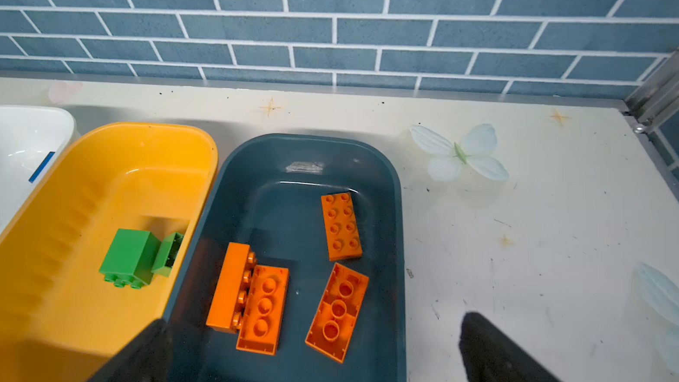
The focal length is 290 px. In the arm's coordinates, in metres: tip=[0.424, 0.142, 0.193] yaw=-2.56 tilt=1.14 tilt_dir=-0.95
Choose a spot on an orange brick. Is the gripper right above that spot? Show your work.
Orange brick: pixel (335, 319)
Going straight down, the gripper lands at: (326, 379)
Offset right in the image ≈ 0.009 m
Offset up in the image ≈ 0.036 m
Image right, in the arm's axes = (cos(yaw), sin(yaw)) = (cos(-2.56), sin(-2.56)) = (-0.836, -0.549)
Image up, in the arm's axes = (-sin(yaw), cos(yaw)) = (0.549, -0.836)
Move = offset right × image right + offset up × image up = 0.009 × (-0.836, -0.549) + 0.036 × (0.549, -0.836) = (0.012, -0.035) m
Goal = tip + move = (0.424, 0.142) + (0.012, -0.035) = (0.436, 0.107) m
Distance to move = √(0.012² + (-0.035)²) = 0.037 m
Lined up (within 0.02 m)? 0.037 ≥ 0.02, so no
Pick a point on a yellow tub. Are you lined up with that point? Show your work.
Yellow tub: pixel (34, 323)
Going straight down, the gripper lands at: (326, 379)
Offset right in the image ≈ -0.261 m
Offset up in the image ≈ 0.040 m
Image right, in the arm's axes = (cos(yaw), sin(yaw)) = (cos(-2.56), sin(-2.56)) = (-0.836, -0.549)
Image up, in the arm's axes = (-sin(yaw), cos(yaw)) = (0.549, -0.836)
Move = offset right × image right + offset up × image up = -0.261 × (-0.836, -0.549) + 0.040 × (0.549, -0.836) = (0.240, 0.110) m
Goal = tip + move = (0.424, 0.142) + (0.240, 0.110) = (0.664, 0.252) m
Distance to move = √(0.240² + 0.110²) = 0.264 m
Lined up (within 0.02 m)? 0.264 ≥ 0.02, so no
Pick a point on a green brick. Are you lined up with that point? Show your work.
Green brick: pixel (132, 251)
Going straight down, the gripper lands at: (326, 379)
Offset right in the image ≈ -0.170 m
Offset up in the image ≈ 0.087 m
Image right, in the arm's axes = (cos(yaw), sin(yaw)) = (cos(-2.56), sin(-2.56)) = (-0.836, -0.549)
Image up, in the arm's axes = (-sin(yaw), cos(yaw)) = (0.549, -0.836)
Move = offset right × image right + offset up × image up = -0.170 × (-0.836, -0.549) + 0.087 × (0.549, -0.836) = (0.190, 0.021) m
Goal = tip + move = (0.424, 0.142) + (0.190, 0.021) = (0.614, 0.163) m
Distance to move = √(0.190² + 0.021²) = 0.191 m
Lined up (within 0.02 m)? 0.191 ≥ 0.02, so no
